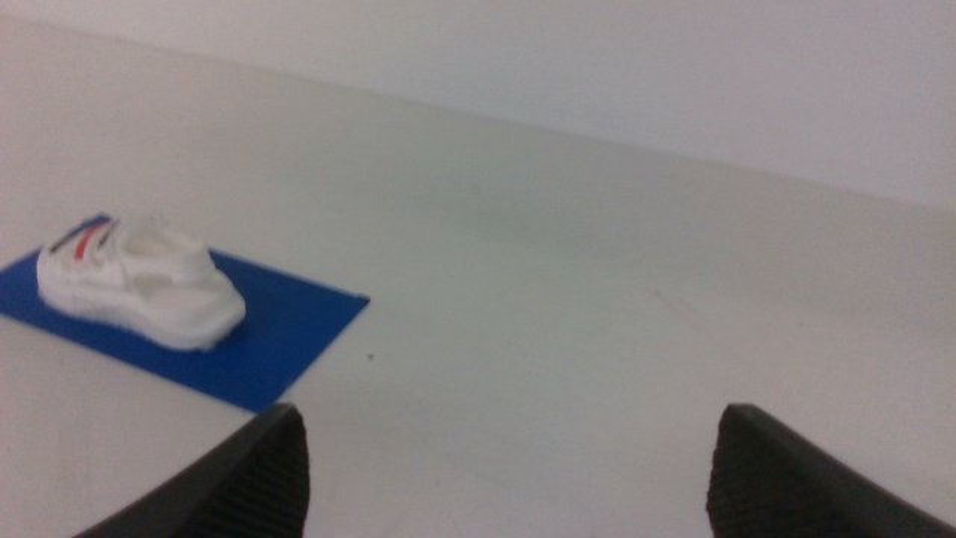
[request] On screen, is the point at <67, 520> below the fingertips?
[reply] Yes.
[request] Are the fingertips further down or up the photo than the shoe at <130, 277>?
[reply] Down.
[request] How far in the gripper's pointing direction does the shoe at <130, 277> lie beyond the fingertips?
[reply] Around 0.216 meters.
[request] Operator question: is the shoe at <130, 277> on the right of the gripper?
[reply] No.
